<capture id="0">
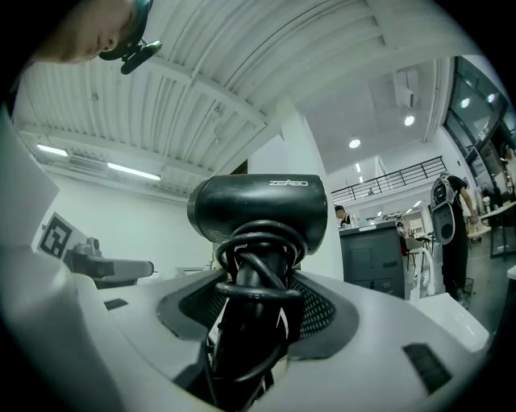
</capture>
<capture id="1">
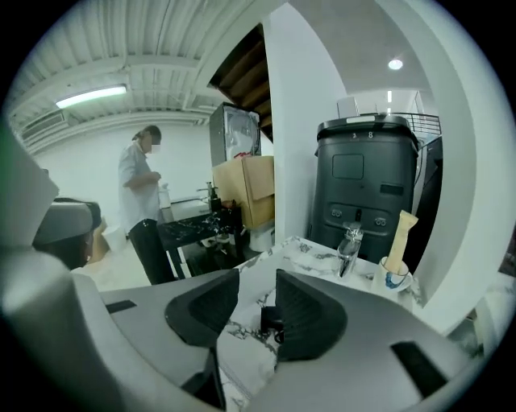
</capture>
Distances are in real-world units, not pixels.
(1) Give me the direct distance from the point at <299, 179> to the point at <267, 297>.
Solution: Roughly 736 millimetres
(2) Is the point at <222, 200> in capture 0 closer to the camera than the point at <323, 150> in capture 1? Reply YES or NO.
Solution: YES
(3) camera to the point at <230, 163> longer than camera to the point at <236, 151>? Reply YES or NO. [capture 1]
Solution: NO
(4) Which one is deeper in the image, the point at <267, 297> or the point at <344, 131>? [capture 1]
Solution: The point at <344, 131>
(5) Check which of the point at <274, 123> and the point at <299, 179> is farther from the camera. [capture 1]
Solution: The point at <299, 179>
